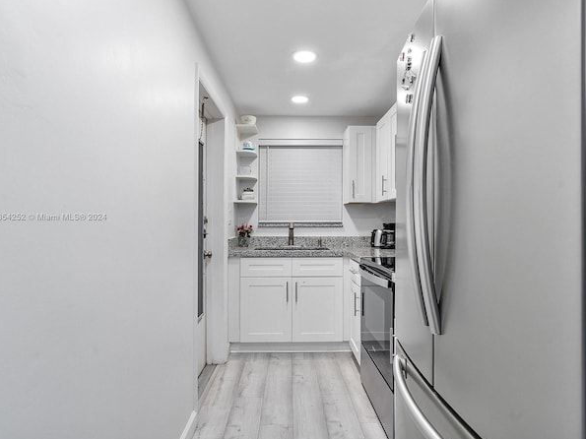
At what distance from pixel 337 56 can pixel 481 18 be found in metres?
2.10

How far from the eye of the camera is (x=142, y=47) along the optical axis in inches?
54.3

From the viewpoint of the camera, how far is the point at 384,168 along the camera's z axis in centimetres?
337

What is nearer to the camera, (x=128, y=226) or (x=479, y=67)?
(x=479, y=67)

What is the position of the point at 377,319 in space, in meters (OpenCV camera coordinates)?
(0.50, 0.59, 2.15)

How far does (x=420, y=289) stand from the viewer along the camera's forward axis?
821 mm

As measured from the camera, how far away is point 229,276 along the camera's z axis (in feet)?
11.0

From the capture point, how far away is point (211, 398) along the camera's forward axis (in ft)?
8.17

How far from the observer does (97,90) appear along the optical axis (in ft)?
3.46

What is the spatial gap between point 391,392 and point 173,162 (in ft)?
5.17

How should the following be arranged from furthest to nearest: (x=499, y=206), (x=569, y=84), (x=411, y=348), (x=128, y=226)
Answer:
1. (x=128, y=226)
2. (x=411, y=348)
3. (x=499, y=206)
4. (x=569, y=84)

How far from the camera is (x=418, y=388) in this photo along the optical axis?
956 millimetres

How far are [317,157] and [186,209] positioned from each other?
248 centimetres

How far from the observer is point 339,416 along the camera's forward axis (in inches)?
88.4

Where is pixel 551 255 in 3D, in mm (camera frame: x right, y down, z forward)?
(350, 49, 496)

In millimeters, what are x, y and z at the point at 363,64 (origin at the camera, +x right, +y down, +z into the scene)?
(529, -1158, 2734)

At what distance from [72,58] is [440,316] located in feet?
3.55

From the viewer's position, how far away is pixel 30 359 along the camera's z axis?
80 cm

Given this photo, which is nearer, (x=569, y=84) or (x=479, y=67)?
(x=569, y=84)

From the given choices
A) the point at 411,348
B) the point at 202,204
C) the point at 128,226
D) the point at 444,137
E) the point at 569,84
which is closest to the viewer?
the point at 569,84

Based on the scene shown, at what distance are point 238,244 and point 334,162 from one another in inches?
56.0

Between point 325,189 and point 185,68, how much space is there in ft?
8.16

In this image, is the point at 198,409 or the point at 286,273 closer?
the point at 198,409
